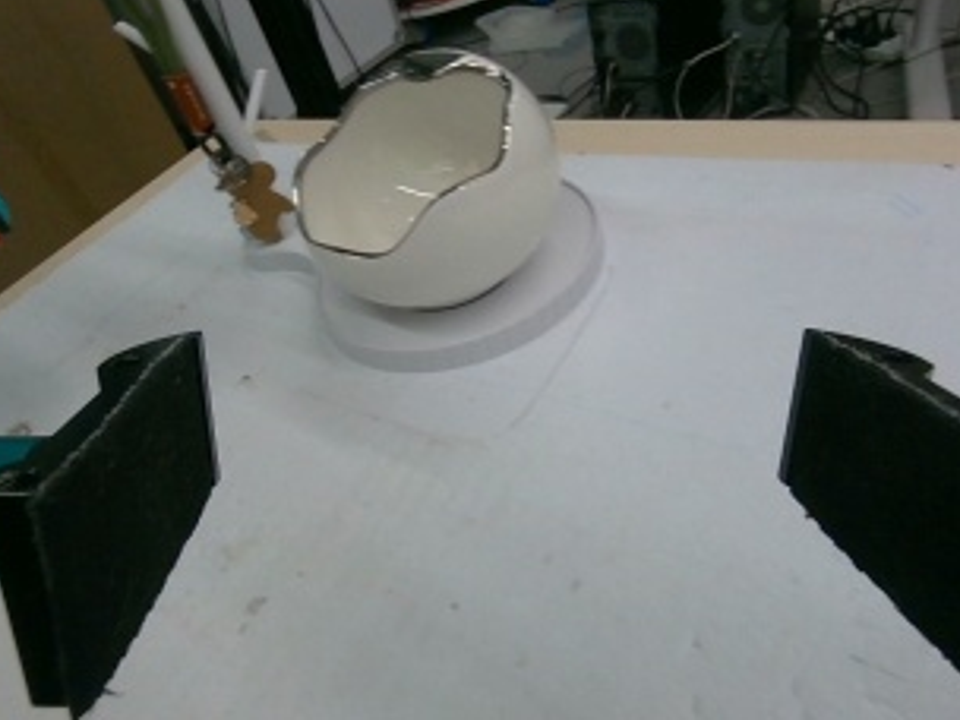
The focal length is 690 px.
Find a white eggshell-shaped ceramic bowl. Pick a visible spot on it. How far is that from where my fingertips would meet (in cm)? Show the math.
Where the fingertips would meet: pixel (480, 380), depth ≈ 11.2 cm
White eggshell-shaped ceramic bowl: pixel (427, 178), depth ≈ 39.4 cm
Ahead = object depth − fingertip depth = 39.4 − 11.2 = 28.2 cm
Right of the fingertips ≈ -0.8 cm
Down from the fingertips ≈ -9.9 cm
Total distance = √(ahead² + right² + down²) = √(28.2² + (-0.8)² + (-9.9)²) = 29.9 cm
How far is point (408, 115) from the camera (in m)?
0.376
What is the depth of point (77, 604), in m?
0.065
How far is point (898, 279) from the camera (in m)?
0.298
